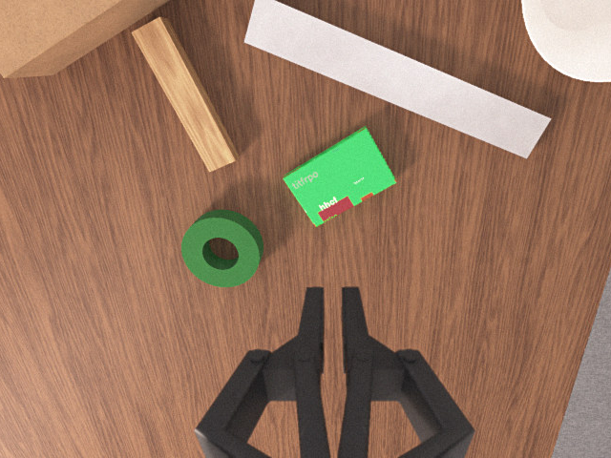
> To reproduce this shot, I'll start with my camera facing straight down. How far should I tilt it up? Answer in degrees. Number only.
25
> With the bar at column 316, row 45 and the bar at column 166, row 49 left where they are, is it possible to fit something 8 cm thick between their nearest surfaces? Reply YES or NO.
NO
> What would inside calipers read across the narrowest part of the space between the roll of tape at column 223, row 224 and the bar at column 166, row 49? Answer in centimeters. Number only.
4
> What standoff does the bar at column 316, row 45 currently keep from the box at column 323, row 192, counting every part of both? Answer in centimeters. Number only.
2
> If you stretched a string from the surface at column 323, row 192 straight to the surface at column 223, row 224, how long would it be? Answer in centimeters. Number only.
9
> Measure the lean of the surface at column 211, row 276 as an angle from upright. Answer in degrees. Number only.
90
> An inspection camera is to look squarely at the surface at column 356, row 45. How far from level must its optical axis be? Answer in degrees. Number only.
90
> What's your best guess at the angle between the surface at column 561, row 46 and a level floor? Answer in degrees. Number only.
55
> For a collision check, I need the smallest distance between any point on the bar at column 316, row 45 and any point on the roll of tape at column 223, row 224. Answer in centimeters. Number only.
13
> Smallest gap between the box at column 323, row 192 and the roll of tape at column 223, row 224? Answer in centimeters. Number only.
5
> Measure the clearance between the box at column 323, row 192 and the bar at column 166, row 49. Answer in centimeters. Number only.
4
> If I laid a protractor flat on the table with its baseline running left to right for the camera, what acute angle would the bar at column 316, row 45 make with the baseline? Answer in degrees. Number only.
20
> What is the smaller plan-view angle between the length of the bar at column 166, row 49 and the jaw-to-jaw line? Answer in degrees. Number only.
68
